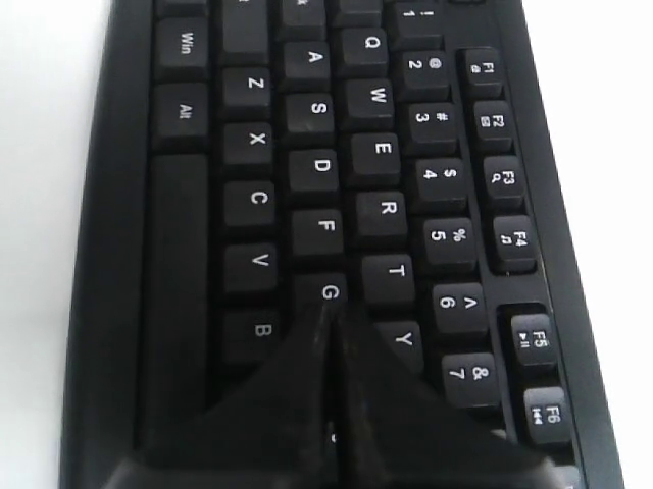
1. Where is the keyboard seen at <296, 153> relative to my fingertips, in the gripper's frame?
0.010 m to the left, 0.041 m up and 0.047 m forward
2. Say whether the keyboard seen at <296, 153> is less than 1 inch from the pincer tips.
no
